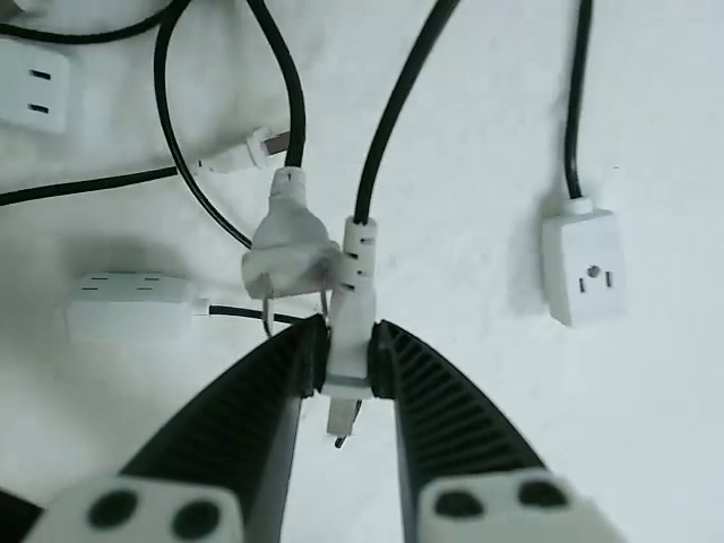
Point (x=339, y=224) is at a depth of 22.7 cm.
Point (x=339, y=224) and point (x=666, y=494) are 23.6 cm apart.
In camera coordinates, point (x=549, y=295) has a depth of 23.7 cm.
